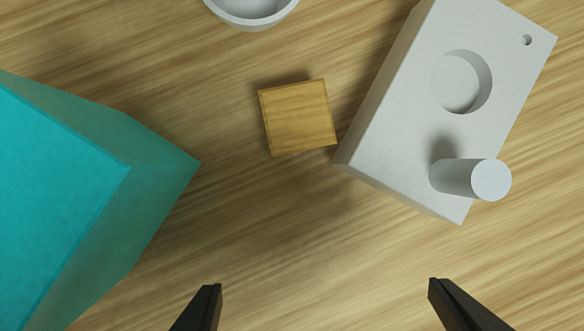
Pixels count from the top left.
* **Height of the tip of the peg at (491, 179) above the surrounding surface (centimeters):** 3 cm
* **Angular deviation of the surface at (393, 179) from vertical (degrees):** 90°
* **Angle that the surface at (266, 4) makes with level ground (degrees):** 0°
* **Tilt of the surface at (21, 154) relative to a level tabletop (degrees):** 0°
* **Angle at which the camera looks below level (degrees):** 85°
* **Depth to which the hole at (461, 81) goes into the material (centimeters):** 1 cm
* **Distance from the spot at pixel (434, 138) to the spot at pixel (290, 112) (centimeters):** 6 cm
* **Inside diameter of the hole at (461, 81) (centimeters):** 3 cm
